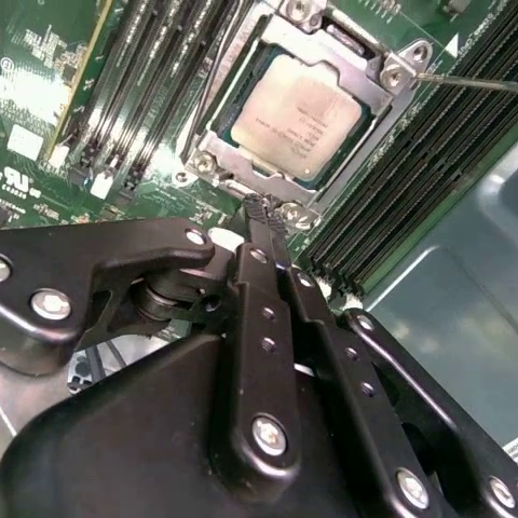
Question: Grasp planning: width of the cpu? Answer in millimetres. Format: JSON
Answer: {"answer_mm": 43}

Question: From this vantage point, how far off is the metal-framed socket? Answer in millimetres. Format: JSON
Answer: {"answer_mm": 166}

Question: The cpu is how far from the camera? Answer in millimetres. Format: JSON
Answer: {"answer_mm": 172}

